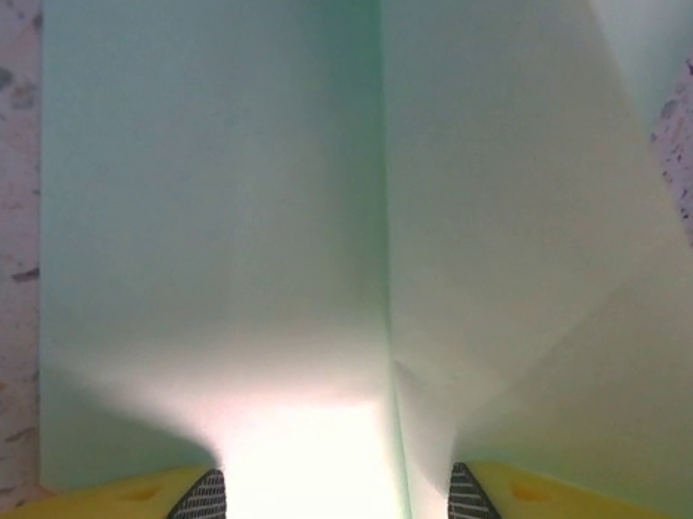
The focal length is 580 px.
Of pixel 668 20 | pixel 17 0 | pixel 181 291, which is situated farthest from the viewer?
pixel 668 20

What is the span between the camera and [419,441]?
4.15 inches

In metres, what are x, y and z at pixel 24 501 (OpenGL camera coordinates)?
(-0.043, -0.033, -0.075)

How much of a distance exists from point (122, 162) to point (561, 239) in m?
0.066

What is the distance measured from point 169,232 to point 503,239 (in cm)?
4.9

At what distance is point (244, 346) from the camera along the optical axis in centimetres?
8.1

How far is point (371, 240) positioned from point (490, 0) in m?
0.035

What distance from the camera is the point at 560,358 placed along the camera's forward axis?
3.83 inches

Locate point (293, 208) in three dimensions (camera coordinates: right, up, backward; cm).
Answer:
(-0.7, 0.7, -7.5)

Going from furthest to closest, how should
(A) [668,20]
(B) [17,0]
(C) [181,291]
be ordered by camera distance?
(A) [668,20] → (C) [181,291] → (B) [17,0]

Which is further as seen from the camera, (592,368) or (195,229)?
(592,368)

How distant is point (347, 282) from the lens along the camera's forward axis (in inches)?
3.34

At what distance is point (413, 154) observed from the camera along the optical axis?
80mm

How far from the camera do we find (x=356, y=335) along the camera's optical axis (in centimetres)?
9.0

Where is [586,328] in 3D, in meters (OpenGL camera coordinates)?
(0.040, -0.011, -0.097)

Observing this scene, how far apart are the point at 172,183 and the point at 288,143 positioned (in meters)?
0.015

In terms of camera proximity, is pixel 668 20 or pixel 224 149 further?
pixel 668 20

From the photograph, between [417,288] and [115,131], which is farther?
[417,288]

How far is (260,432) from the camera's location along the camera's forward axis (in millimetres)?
90

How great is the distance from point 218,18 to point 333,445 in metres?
0.071

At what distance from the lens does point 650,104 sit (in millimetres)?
101

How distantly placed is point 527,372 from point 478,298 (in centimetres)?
1.7

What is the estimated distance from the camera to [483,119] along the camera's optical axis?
8.2 cm
